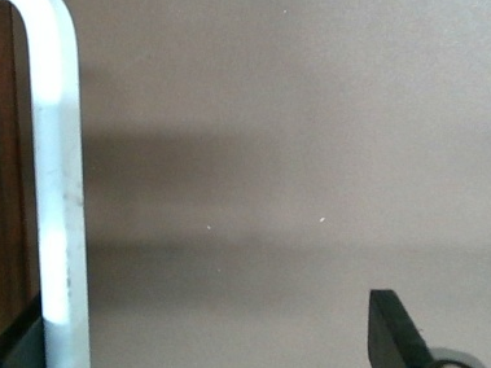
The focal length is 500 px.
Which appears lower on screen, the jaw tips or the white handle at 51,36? In the frame, the jaw tips appear lower than the white handle at 51,36.
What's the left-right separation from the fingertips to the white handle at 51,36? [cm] It's 3.8 cm left.
